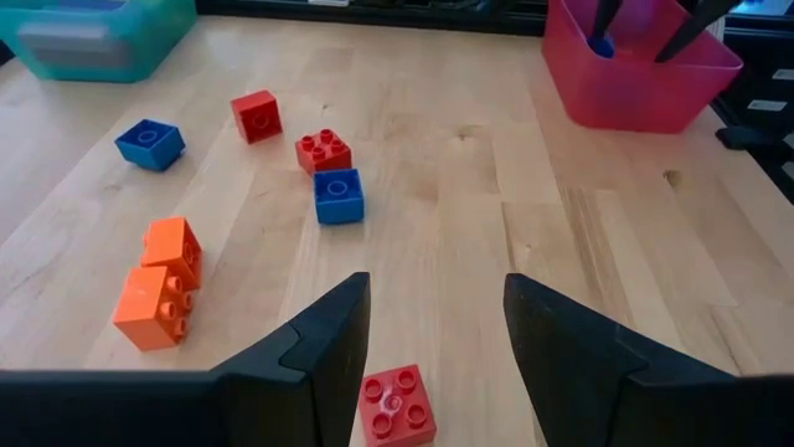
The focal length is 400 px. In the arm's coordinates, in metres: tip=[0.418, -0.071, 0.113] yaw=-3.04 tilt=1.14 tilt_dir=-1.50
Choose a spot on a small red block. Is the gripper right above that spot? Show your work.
Small red block: pixel (397, 404)
Spot straight below the gripper: (410, 423)
Gap right in the image ≈ -0.006 m
Gap up in the image ≈ 0.010 m
Image right, in the arm's axes = (cos(yaw), sin(yaw)) = (cos(-3.04), sin(-3.04)) = (-0.995, -0.101)
Image up, in the arm's axes = (-sin(yaw), cos(yaw)) = (0.101, -0.995)
Move = gap right · image right + gap up · image up = -0.006 · (-0.995, -0.101) + 0.010 · (0.101, -0.995) = (0.007, -0.009) m
Goal = tip + move = (0.418, -0.071) + (0.007, -0.009) = (0.425, -0.080) m
Length of the move = √(0.007² + (-0.009)²) = 0.011 m
Lined up (within 0.02 m)? 0.011 < 0.02, so yes
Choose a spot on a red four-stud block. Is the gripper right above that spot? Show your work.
Red four-stud block: pixel (323, 150)
Spot straight below the gripper: (410, 423)
Gap right in the image ≈ -0.064 m
Gap up in the image ≈ 0.185 m
Image right, in the arm's axes = (cos(yaw), sin(yaw)) = (cos(-3.04), sin(-3.04)) = (-0.995, -0.101)
Image up, in the arm's axes = (-sin(yaw), cos(yaw)) = (0.101, -0.995)
Move = gap right · image right + gap up · image up = -0.064 · (-0.995, -0.101) + 0.185 · (0.101, -0.995) = (0.082, -0.178) m
Goal = tip + move = (0.418, -0.071) + (0.082, -0.178) = (0.500, -0.249) m
Length of the move = √(0.082² + (-0.178)²) = 0.196 m
Lined up (within 0.02 m)? 0.196 ≥ 0.02, so no
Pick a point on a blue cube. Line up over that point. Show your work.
Blue cube: pixel (338, 195)
Spot straight below the gripper: (410, 423)
Gap right in the image ≈ -0.047 m
Gap up in the image ≈ 0.141 m
Image right, in the arm's axes = (cos(yaw), sin(yaw)) = (cos(-3.04), sin(-3.04)) = (-0.995, -0.101)
Image up, in the arm's axes = (-sin(yaw), cos(yaw)) = (0.101, -0.995)
Move = gap right · image right + gap up · image up = -0.047 · (-0.995, -0.101) + 0.141 · (0.101, -0.995) = (0.061, -0.136) m
Goal = tip + move = (0.418, -0.071) + (0.061, -0.136) = (0.479, -0.207) m
Length of the move = √(0.061² + (-0.136)²) = 0.149 m
Lined up already (within 0.02 m)? 0.149 ≥ 0.02, so no
